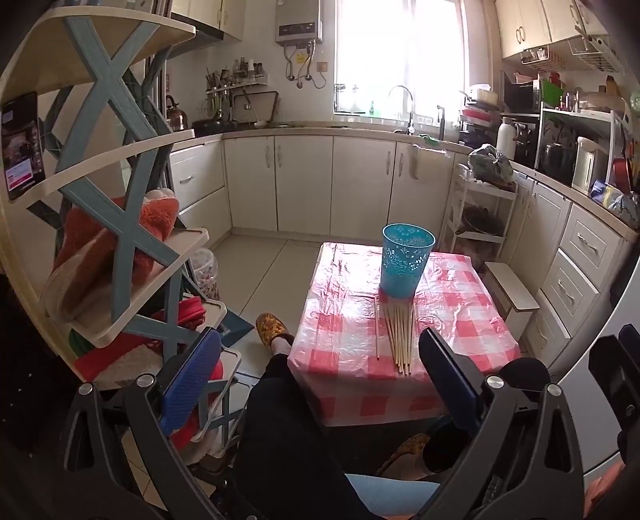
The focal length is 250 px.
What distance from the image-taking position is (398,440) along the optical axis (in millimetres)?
602

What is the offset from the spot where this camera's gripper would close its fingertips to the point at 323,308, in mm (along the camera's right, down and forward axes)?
(11, 79, 446)

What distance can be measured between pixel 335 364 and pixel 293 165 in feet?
4.313

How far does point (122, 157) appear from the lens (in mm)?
174

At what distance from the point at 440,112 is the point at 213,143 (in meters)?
1.636

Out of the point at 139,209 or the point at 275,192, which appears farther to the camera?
the point at 275,192

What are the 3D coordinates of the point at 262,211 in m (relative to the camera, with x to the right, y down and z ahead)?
(-0.395, -0.344, 1.674)

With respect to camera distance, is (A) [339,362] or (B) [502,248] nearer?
(A) [339,362]

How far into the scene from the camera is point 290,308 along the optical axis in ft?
3.977

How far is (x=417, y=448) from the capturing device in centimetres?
52.1

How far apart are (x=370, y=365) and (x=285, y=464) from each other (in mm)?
246

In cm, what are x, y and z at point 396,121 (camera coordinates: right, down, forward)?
(61.9, -110.6, 166.5)

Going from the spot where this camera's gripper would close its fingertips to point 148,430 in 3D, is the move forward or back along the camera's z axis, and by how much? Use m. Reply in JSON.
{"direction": "back", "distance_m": 0.088}

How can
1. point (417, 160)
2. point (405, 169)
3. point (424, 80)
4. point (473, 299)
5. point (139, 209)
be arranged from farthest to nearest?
point (424, 80)
point (405, 169)
point (417, 160)
point (473, 299)
point (139, 209)

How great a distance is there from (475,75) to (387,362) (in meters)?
2.201

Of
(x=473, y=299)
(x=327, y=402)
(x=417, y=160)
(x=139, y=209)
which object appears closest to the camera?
(x=139, y=209)

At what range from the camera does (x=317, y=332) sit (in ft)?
1.673

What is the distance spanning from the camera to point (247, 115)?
1.691m

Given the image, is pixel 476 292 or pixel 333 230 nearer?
pixel 476 292

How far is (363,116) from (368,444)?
6.745 feet

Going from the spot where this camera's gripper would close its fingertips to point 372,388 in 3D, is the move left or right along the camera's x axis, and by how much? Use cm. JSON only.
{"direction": "right", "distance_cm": 10.5}

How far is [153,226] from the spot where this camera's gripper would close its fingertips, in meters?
0.266

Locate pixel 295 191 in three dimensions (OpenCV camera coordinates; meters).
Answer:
(-0.153, -0.447, 1.558)

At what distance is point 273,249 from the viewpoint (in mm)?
1679

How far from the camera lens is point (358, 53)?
1.437 metres

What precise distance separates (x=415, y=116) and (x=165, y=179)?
1900 mm

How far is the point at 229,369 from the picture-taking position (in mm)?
518
